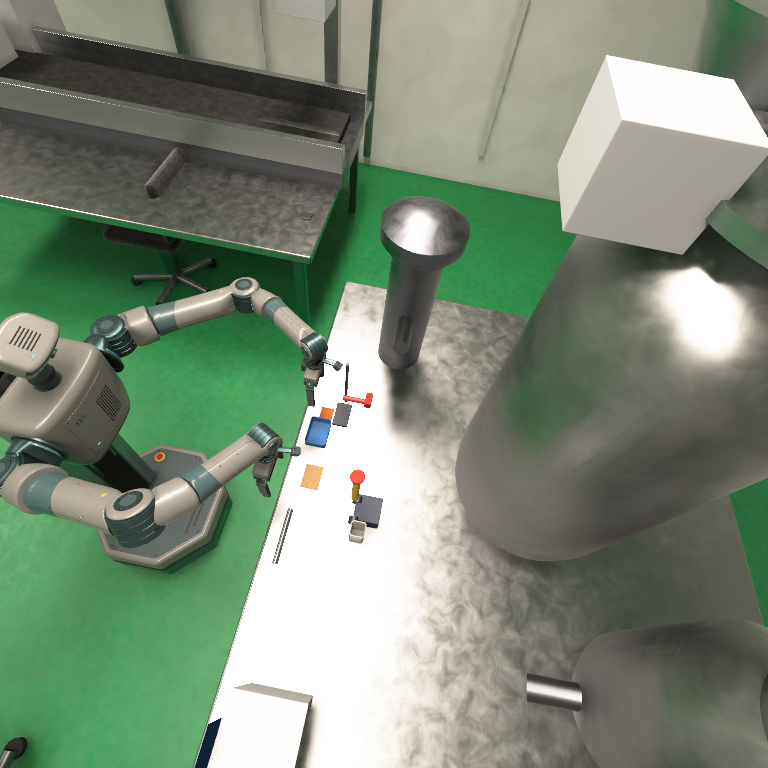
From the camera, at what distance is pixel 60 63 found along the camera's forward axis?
8.726 feet

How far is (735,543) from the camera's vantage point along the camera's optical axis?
161.1cm

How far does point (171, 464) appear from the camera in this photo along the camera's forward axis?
2.158 m

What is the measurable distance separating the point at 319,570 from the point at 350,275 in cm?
238.9

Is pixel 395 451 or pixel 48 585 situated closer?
pixel 395 451

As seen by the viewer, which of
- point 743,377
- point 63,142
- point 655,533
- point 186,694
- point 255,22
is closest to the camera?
point 743,377

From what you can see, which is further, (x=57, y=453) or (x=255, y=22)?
(x=255, y=22)

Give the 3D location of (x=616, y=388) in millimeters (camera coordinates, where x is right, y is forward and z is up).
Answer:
(390, 736, -8)

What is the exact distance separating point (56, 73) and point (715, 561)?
4109 mm

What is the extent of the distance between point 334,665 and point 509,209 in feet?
12.582

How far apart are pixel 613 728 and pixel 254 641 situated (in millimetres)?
974

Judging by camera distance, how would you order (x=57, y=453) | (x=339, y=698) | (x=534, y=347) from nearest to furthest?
(x=534, y=347) < (x=57, y=453) < (x=339, y=698)

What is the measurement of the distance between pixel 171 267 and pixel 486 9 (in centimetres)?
281.8

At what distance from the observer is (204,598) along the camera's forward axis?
2.092 m

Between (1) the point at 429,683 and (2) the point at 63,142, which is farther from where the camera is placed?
(2) the point at 63,142

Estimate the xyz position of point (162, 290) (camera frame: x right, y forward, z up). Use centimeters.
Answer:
(-155.2, 307.5, 65.5)

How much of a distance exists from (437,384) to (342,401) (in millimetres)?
409

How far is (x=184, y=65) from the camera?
266.1 cm

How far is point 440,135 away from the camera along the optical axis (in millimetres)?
3815

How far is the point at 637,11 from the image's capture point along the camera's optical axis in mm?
2934

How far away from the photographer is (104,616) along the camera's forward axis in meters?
2.013

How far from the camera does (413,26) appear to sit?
10.535 feet

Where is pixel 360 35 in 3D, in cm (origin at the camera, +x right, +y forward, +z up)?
(-17.7, 331.3, 263.0)
